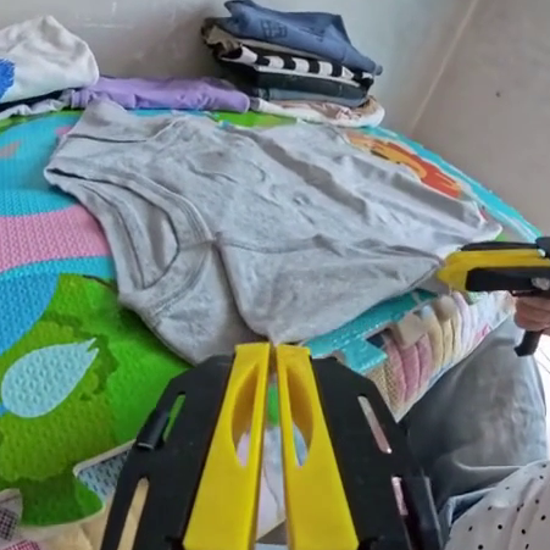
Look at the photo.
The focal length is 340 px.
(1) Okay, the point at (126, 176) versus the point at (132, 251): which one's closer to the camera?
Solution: the point at (132, 251)
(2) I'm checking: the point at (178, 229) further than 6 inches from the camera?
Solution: yes
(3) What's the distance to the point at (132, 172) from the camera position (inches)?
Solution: 19.5 inches
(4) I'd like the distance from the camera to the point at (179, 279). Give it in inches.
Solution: 13.2 inches
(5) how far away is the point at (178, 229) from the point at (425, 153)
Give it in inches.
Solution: 48.1 inches
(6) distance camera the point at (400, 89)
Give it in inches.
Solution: 81.5 inches
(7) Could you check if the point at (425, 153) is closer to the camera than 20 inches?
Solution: no
